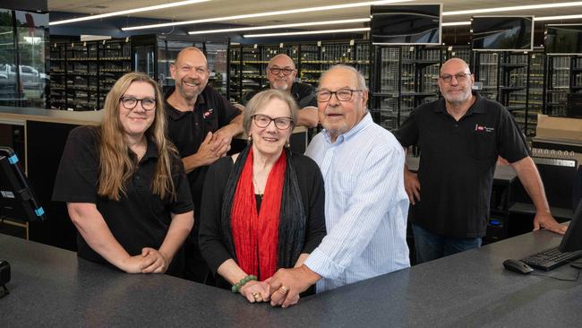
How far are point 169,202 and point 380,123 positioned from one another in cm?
724

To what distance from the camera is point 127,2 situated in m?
15.5

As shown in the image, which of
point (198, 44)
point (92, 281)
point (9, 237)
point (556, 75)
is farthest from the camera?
point (556, 75)

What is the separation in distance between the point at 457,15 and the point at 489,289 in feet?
52.4

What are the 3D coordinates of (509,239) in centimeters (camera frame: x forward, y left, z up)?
(291, -103, -36)

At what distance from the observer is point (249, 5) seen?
51.4 feet

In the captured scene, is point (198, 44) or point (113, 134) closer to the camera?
point (113, 134)

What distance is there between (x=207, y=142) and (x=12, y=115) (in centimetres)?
156

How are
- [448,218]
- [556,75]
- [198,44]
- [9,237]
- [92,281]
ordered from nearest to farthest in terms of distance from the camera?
[92,281]
[9,237]
[448,218]
[198,44]
[556,75]

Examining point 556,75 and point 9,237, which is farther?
point 556,75

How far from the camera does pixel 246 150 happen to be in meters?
2.29

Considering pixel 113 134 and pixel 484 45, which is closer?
pixel 113 134

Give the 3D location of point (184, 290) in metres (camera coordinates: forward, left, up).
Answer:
(2.08, 0.36, -0.42)

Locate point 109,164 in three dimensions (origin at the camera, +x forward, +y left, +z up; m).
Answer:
(2.33, 0.68, 0.00)

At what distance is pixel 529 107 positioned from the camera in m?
12.1

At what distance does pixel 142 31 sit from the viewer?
21297 millimetres

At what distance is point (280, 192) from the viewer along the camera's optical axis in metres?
2.20

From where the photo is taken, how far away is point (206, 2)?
1459cm

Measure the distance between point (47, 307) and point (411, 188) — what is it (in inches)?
93.0

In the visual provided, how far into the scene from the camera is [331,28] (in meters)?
21.0

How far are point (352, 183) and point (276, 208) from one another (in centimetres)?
29

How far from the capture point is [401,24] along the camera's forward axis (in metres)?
6.95

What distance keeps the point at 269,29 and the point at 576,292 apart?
20062 mm
